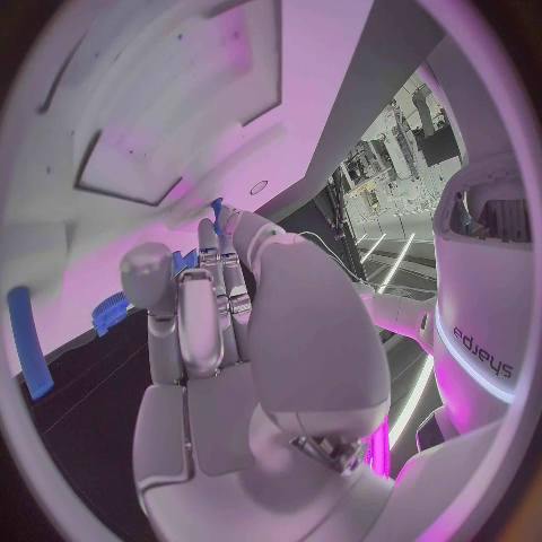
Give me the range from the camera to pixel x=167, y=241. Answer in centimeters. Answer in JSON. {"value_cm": 12.7}
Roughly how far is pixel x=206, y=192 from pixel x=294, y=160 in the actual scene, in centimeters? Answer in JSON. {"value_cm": 11.0}
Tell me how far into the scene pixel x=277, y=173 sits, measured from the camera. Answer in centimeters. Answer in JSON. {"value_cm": 16.2}
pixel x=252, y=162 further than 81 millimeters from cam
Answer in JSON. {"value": true}
